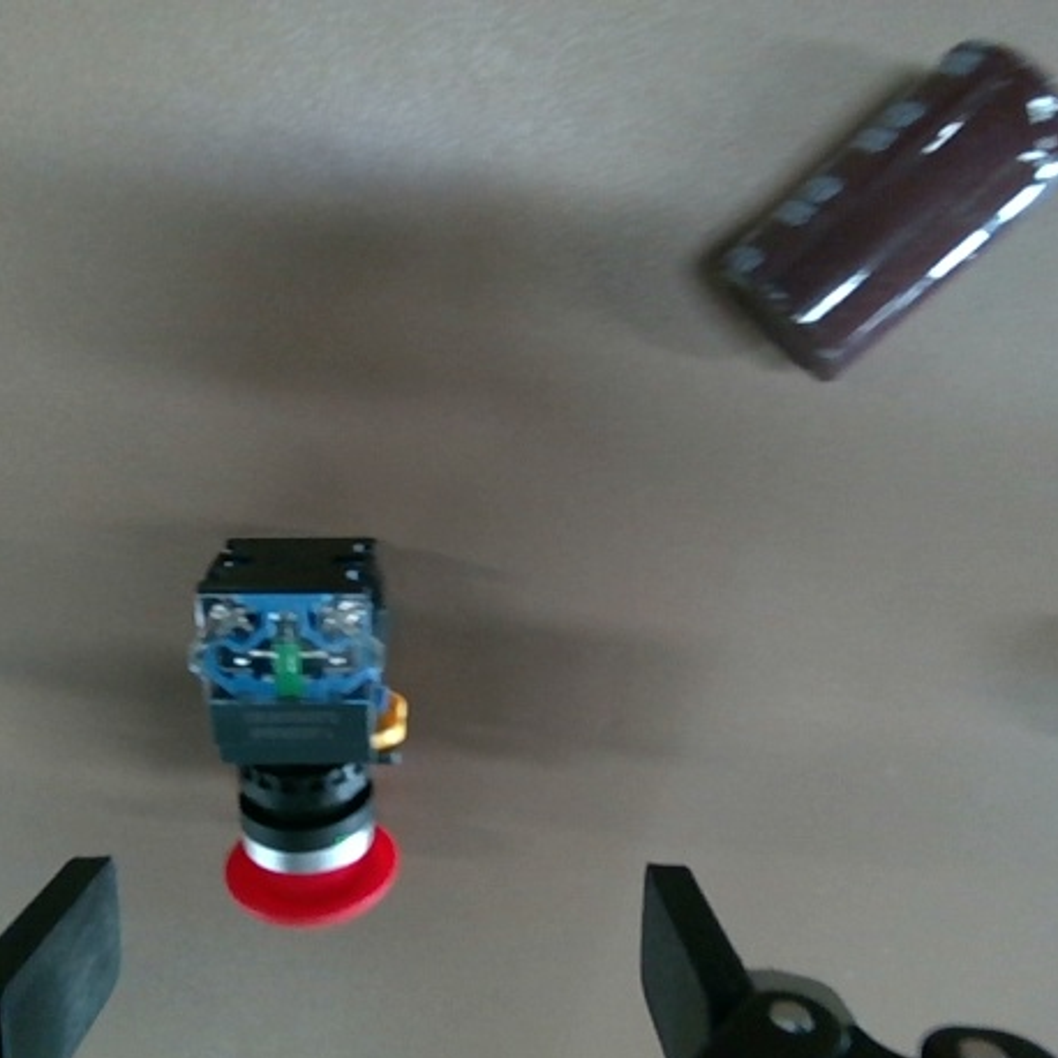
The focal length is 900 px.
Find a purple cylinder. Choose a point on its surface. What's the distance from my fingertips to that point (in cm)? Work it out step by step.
Where the fingertips would meet: pixel (388, 883), depth ≈ 16.4 cm
Purple cylinder: pixel (945, 167), depth ≈ 14.4 cm
Ahead = object depth − fingertip depth = 14.4 − 16.4 = -2.0 cm
Right of the fingertips ≈ 9.2 cm
Down from the fingertips ≈ -12.3 cm
Straight-line distance = √(ahead² + right² + down²) = √((-2.0)² + 9.2² + (-12.3)²) = 15.5 cm
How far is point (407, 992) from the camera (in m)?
0.24
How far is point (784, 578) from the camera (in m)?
0.20
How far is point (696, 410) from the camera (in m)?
0.18
